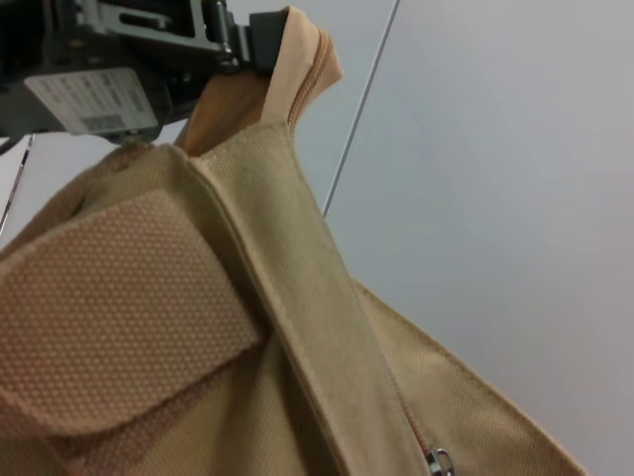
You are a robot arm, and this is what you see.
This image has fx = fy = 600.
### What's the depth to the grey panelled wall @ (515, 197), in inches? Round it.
Looks like 17 inches.

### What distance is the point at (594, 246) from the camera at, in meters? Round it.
It's 0.40 meters away.

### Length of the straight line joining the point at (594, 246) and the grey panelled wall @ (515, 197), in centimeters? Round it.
Just about 6 centimeters.

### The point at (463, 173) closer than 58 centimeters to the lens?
yes

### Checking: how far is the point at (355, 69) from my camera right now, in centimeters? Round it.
Estimated at 50 centimeters.

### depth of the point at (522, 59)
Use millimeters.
The camera is 447 millimeters from the point at (522, 59).

